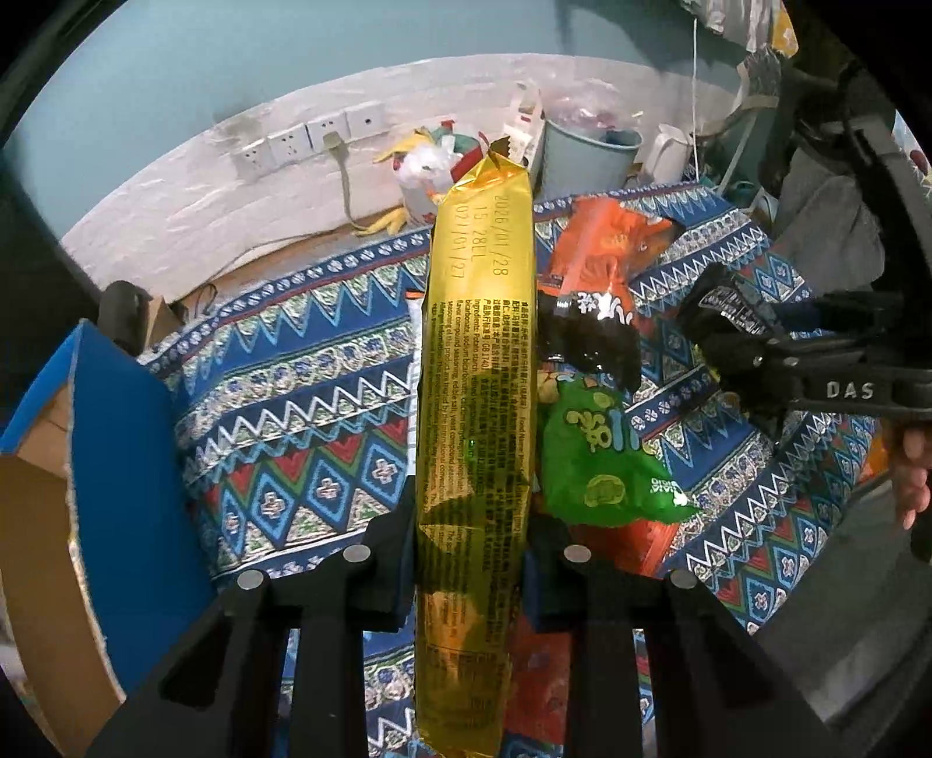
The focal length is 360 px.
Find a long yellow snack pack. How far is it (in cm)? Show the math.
Position in the image: (478, 362)
Edge pixels: (416, 452), (534, 456)
Span in the image = sqrt((534 - 416)^2 + (456 - 452)^2) = 118 px
True span: about 3.0 cm
Depth = focal length * true span / span in the image = 360 * 3.0 / 118 = 9.2 cm
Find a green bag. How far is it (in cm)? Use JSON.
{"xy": [600, 461], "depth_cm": 14.0}
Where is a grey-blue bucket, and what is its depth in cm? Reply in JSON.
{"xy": [583, 158], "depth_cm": 61.9}
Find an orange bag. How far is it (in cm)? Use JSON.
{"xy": [600, 257], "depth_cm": 20.3}
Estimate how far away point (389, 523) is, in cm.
9.0
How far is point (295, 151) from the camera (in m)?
0.571
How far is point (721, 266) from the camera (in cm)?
17.6
